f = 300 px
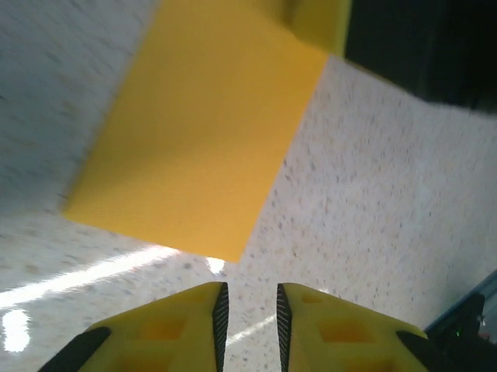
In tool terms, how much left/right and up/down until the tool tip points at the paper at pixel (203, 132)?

2.5 cm to the left, then 2.9 cm up

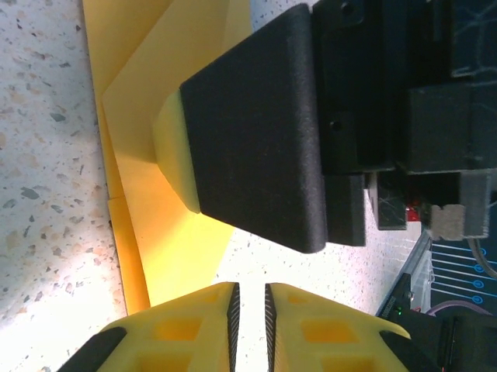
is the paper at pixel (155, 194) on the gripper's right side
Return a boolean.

false

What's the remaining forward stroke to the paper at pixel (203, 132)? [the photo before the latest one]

about 7.7 cm

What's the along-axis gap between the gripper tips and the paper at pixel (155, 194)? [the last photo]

about 4.5 cm

